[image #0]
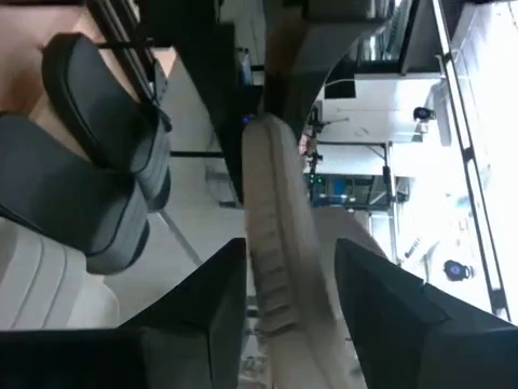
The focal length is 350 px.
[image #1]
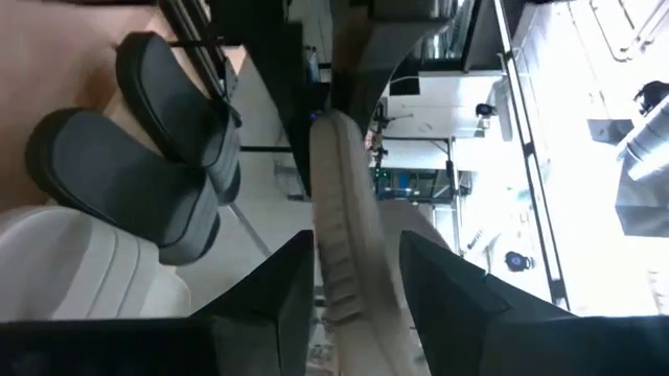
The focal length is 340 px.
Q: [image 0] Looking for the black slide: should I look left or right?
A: Left
